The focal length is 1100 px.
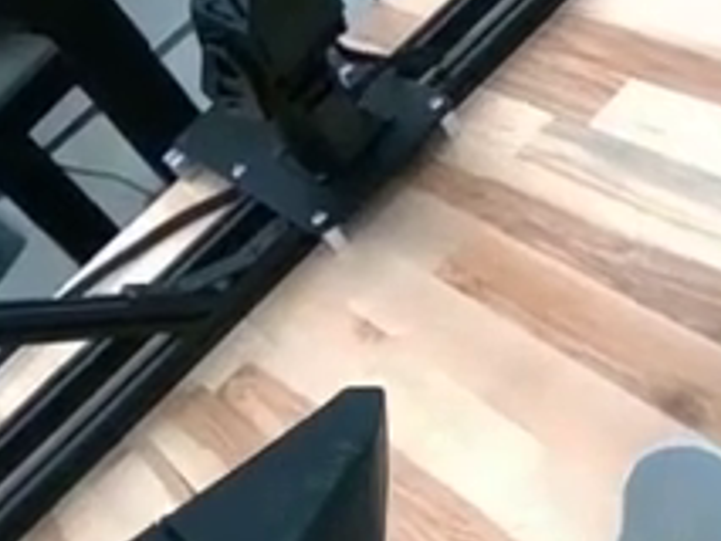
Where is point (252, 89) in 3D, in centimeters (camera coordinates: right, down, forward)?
(-6.1, -10.7, 65.5)

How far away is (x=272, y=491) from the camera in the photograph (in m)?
0.082

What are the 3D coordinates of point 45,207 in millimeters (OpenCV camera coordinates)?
(-419, -86, 1533)

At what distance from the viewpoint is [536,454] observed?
0.519 meters

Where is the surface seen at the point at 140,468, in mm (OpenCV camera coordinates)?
(-126, 116, 660)

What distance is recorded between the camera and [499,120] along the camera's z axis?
705 mm

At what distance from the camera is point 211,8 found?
624mm

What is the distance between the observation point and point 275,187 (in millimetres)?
734

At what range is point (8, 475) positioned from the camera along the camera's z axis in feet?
2.283

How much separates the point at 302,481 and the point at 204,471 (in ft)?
1.845

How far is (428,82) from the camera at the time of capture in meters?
0.746

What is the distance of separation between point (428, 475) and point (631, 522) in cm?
15.9

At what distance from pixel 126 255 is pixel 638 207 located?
39.0cm

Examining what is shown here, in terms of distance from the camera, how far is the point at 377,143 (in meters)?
0.715

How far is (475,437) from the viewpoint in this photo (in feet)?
1.788

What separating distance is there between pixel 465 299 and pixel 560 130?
13.4 cm
